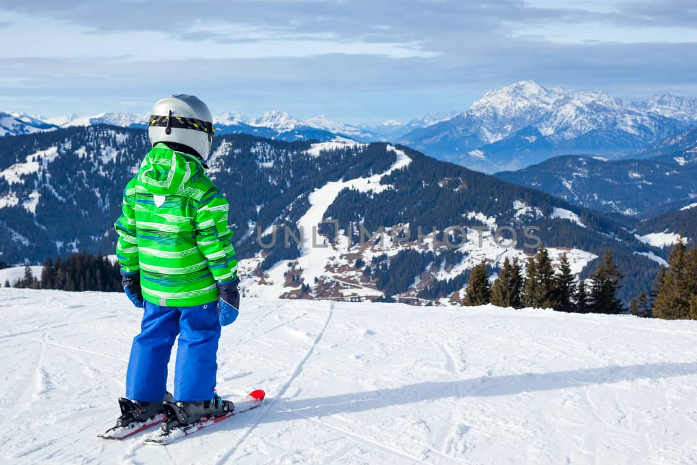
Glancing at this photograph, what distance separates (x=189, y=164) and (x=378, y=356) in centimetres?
386

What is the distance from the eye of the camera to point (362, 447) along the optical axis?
477 cm

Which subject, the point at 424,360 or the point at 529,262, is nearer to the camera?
the point at 424,360

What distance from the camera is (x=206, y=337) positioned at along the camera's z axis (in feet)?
17.0

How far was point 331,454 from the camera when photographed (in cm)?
463

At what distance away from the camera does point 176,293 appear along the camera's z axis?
5131 mm

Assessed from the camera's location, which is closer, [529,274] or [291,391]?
[291,391]

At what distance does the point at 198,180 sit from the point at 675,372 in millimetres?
5956

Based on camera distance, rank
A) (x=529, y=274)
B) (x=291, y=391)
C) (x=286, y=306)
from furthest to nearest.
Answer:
1. (x=529, y=274)
2. (x=286, y=306)
3. (x=291, y=391)

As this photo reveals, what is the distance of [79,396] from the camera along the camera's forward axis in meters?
6.12

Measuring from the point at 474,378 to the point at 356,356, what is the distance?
1667mm

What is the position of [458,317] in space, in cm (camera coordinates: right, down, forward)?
(206, 160, 1080)

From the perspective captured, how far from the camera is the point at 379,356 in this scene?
25.3 ft

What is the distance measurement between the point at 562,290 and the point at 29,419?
4054 cm

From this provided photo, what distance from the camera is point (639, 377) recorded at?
6651 millimetres

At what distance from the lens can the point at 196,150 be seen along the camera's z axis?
520 cm

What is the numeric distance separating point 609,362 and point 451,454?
12.3ft

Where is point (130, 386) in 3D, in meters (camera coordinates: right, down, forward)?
(-1.90, 1.36, 5.32)

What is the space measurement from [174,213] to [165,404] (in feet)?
5.39

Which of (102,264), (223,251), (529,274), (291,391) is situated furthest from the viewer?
(102,264)

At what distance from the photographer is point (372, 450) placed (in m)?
4.70

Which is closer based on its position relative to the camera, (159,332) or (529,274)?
(159,332)

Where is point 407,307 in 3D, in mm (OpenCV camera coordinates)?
(1292, 1624, 12580)
